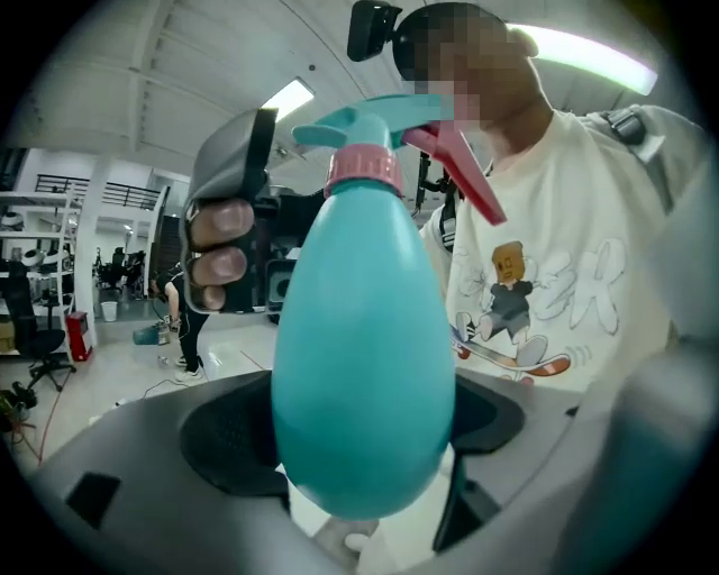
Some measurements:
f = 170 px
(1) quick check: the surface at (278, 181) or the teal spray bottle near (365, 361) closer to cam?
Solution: the teal spray bottle near (365, 361)
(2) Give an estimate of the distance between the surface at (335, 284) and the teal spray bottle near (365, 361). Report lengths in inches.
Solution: roughly 1.2 inches
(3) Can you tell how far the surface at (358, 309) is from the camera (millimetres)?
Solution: roughly 61 millimetres
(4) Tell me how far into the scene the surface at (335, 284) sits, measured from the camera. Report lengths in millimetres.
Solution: roughly 65 millimetres
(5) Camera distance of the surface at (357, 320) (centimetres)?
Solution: roughly 6.0 centimetres
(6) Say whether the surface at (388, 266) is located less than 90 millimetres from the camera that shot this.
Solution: yep
